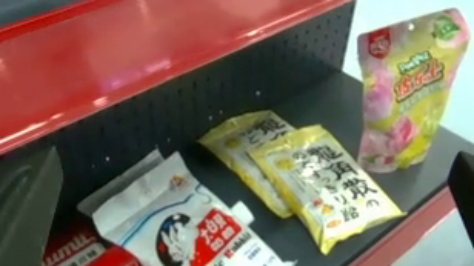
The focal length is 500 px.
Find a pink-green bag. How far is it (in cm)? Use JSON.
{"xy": [416, 88], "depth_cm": 64.4}
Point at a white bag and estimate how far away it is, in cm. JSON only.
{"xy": [190, 251], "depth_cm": 56.0}
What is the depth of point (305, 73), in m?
0.823
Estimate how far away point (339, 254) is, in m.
0.605
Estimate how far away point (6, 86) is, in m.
0.187
